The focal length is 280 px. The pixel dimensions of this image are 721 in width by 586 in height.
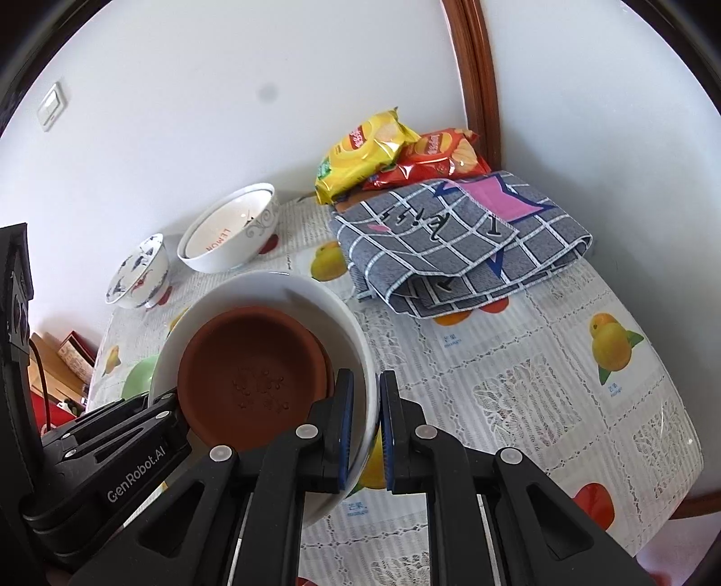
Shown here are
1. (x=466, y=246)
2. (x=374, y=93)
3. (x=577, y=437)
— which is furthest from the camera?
(x=374, y=93)

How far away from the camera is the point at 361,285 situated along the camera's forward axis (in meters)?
0.290

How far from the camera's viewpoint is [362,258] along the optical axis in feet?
0.873

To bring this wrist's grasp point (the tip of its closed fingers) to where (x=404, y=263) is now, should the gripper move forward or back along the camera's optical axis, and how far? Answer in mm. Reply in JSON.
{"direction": "forward", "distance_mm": 104}

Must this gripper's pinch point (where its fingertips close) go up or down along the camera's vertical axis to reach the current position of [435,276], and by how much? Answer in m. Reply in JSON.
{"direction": "up", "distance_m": 0.067}

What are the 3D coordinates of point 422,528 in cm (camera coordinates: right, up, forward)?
(4.3, -16.9, 15.9)

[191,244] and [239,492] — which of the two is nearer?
[239,492]

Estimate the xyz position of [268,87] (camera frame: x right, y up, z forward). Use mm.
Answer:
(-175, 394, 357)

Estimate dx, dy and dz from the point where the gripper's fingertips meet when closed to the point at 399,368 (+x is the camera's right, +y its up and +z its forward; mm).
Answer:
(29, -19, 120)

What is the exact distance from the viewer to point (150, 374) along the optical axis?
290mm

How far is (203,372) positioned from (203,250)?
0.407m

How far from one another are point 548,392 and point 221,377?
244 mm

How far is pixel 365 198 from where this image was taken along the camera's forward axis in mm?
422

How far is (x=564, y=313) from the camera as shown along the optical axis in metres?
0.232

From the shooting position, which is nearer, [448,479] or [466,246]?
[448,479]

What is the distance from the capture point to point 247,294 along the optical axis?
0.451 feet

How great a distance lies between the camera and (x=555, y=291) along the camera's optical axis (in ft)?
0.818

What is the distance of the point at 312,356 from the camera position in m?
0.119

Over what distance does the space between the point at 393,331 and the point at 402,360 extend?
0.107 feet

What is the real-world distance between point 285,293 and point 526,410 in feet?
0.671

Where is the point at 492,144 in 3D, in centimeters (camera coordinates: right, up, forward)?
(27.6, 35.7, 48.9)

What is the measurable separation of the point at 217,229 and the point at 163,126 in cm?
25.1

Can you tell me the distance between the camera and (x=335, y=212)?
426mm

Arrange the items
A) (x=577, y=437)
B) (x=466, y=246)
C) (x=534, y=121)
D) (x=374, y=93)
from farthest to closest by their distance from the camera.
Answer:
(x=374, y=93) > (x=534, y=121) > (x=466, y=246) > (x=577, y=437)

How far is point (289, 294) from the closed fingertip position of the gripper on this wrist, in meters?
0.058

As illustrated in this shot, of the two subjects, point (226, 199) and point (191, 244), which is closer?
point (191, 244)

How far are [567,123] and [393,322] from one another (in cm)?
42.3
